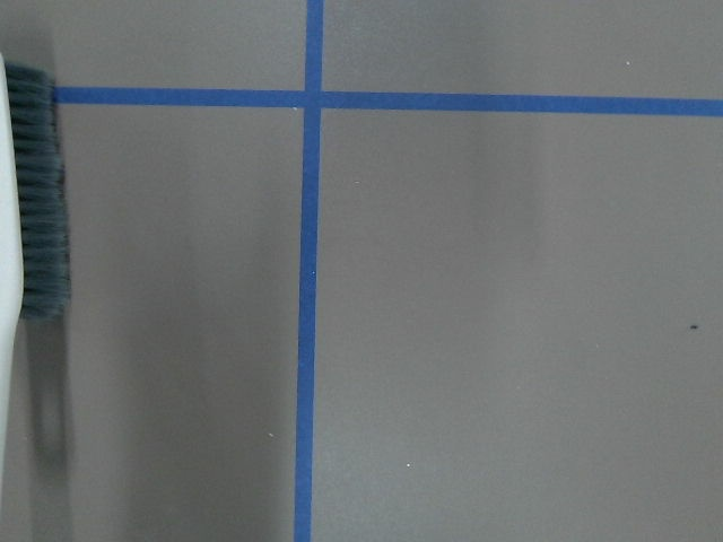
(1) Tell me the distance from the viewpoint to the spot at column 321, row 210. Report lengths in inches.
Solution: Its depth is about 12.2 in.
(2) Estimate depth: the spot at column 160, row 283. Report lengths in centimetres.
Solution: Estimated at 30.9 cm.
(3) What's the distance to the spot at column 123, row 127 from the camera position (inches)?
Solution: That's 12.1 in.
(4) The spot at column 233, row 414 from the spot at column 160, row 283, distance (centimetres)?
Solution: Around 8.9 cm.
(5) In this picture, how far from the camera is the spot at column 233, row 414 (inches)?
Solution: Approximately 12.2 in.
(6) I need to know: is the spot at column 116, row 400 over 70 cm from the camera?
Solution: no
